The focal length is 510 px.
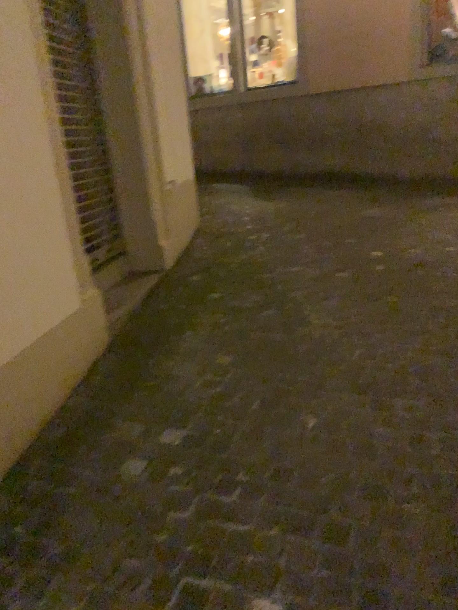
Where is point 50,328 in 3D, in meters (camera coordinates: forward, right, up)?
(2.31, -0.81, -0.14)

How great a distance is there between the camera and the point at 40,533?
64.4 inches

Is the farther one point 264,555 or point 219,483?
point 219,483

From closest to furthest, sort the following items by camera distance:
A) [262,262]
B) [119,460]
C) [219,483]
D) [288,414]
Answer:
1. [219,483]
2. [119,460]
3. [288,414]
4. [262,262]

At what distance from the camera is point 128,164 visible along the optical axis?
3.76m

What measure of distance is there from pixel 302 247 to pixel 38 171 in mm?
2503

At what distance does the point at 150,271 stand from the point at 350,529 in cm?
272

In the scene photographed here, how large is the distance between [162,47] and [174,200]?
1202 millimetres

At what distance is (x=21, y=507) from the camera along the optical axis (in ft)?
5.73

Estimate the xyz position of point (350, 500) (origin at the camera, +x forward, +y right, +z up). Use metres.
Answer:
(1.68, 0.40, -0.67)

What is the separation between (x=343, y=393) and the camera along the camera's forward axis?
2.26m

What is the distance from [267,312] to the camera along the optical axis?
311 cm

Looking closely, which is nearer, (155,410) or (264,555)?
(264,555)

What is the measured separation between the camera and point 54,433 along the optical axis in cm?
212

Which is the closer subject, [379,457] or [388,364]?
[379,457]

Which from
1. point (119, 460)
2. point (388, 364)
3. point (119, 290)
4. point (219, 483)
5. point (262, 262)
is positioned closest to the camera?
point (219, 483)

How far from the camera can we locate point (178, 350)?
2.72m

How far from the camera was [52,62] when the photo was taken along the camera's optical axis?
3.27 m

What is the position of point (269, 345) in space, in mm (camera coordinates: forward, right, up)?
(2709, 221, -251)

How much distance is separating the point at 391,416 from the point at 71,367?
149 centimetres

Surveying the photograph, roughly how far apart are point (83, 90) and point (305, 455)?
290 centimetres

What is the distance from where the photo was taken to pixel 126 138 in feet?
12.1

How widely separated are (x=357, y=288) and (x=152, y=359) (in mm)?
1481
